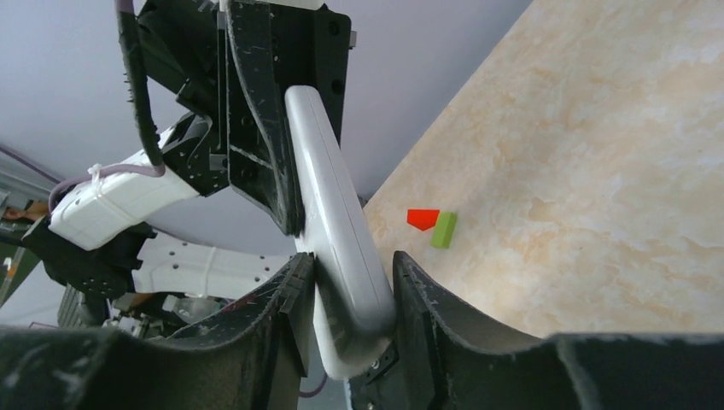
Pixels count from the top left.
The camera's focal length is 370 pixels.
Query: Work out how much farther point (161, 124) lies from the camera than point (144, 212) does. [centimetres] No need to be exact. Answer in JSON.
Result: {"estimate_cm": 28}
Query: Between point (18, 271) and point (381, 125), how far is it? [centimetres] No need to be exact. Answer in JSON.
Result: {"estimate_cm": 350}
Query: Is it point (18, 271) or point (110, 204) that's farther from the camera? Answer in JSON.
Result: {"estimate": "point (18, 271)"}
